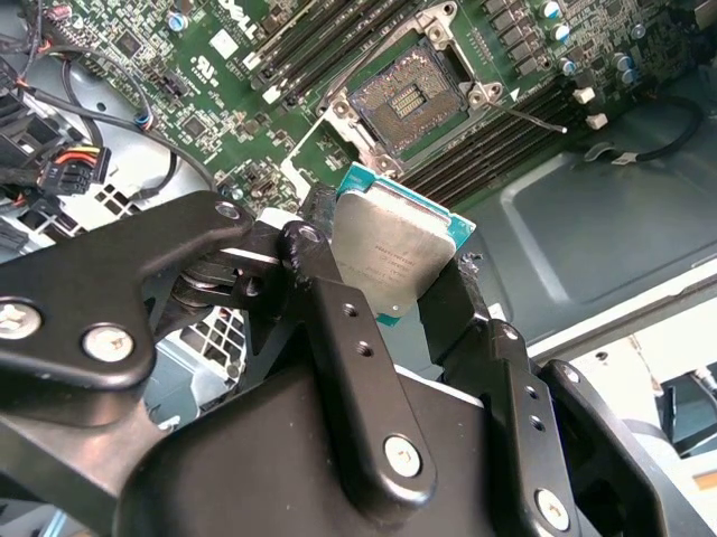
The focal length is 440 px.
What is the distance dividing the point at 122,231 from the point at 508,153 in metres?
0.271

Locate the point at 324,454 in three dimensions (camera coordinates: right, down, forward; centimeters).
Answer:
(-0.5, 2.8, 6.5)

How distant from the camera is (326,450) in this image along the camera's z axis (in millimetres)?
66

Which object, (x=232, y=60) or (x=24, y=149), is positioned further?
(x=232, y=60)

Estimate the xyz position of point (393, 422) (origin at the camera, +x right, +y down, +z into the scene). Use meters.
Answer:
(0.006, 0.024, 0.068)

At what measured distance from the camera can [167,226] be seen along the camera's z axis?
0.091 m

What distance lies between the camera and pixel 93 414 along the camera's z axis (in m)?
0.060

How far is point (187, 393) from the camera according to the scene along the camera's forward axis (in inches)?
12.01

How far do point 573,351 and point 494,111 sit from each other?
164 millimetres

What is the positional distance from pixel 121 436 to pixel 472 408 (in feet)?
0.203

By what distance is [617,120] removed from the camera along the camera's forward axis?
284 millimetres

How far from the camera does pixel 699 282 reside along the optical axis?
0.176m

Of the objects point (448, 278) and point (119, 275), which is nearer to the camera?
point (119, 275)

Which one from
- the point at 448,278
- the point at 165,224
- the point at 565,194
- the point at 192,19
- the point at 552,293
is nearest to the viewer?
the point at 165,224

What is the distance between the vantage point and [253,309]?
0.114 metres

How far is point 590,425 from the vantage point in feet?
0.320

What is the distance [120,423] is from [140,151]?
299mm

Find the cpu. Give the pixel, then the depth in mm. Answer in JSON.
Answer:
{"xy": [389, 252], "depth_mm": 145}
